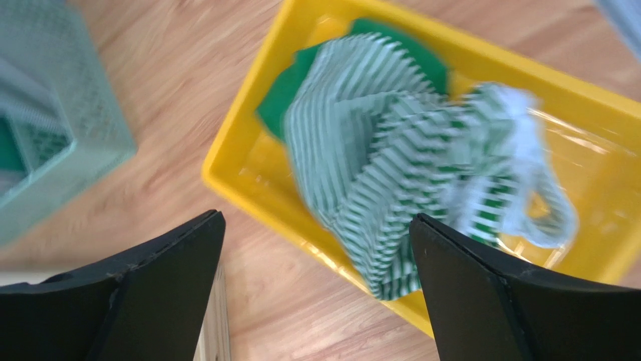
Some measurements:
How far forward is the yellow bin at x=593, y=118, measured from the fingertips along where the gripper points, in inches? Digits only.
5.3

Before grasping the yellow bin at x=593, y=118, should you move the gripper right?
Yes

